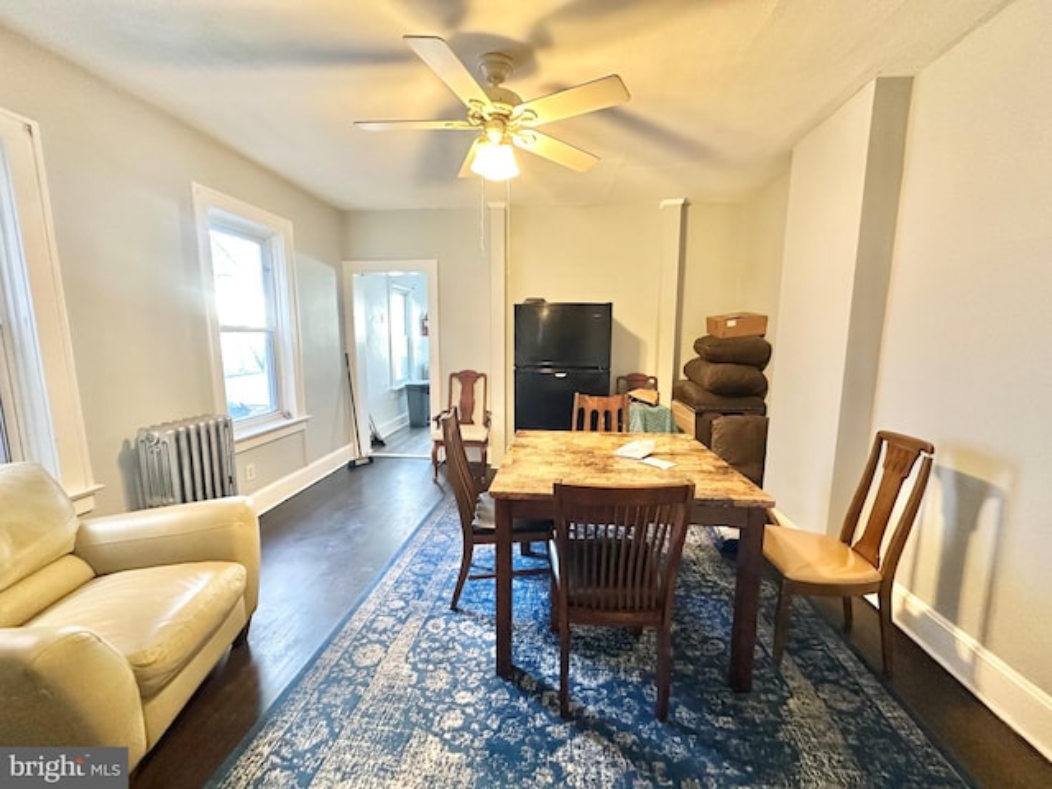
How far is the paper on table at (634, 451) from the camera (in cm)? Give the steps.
Edge pixels: (614, 451), (654, 451)
Actual span ≈ 20.6 cm
Span in the image = 654 − 614 = 40 px
Focal length ≈ 450 px
Depth = focal length × actual span ÷ span in the image = 450 × 20.6 ÷ 40 = 231.8 cm
